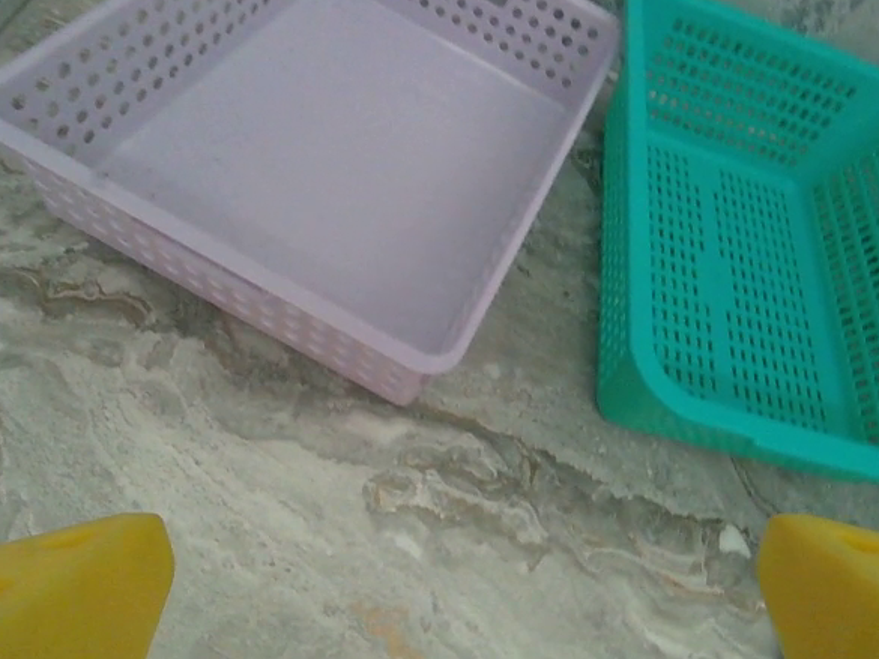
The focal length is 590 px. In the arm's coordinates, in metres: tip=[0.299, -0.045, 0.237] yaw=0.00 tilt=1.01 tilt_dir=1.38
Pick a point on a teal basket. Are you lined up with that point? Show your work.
Teal basket: at (718, 266)
Going straight down, the gripper lands at: (331, 631)
Error right in the picture ≈ 0.270 m
Error up in the picture ≈ 0.257 m
Picture right, in the arm's axes = (cos(yaw), sin(yaw)) = (cos(0.00), sin(0.00)) = (1.000, 0.000)
Picture up, in the arm's axes = (-sin(yaw), cos(yaw)) = (0.000, 1.000)
Move = error right · picture right + error up · picture up = 0.270 · (1.000, 0.000) + 0.257 · (0.000, 1.000) = (0.270, 0.257) m
New position = tip + move = (0.299, -0.045) + (0.270, 0.257) = (0.569, 0.212) m
Distance to move = √(0.270² + 0.257²) = 0.373 m
Lined up (within 0.02 m)? 0.373 ≥ 0.02, so no
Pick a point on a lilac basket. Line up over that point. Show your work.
Lilac basket: at (313, 161)
Going straight down, the gripper lands at: (331, 631)
Error right in the picture ≈ -0.043 m
Error up in the picture ≈ 0.282 m
Picture right, in the arm's axes = (cos(yaw), sin(yaw)) = (cos(0.00), sin(0.00)) = (1.000, 0.000)
Picture up, in the arm's axes = (-sin(yaw), cos(yaw)) = (0.000, 1.000)
Move = error right · picture right + error up · picture up = -0.043 · (1.000, 0.000) + 0.282 · (0.000, 1.000) = (-0.043, 0.282) m
New position = tip + move = (0.299, -0.045) + (-0.043, 0.282) = (0.256, 0.237) m
Distance to move = √((-0.043)² + 0.282²) = 0.285 m
Lined up already (within 0.02 m)? 0.285 ≥ 0.02, so no
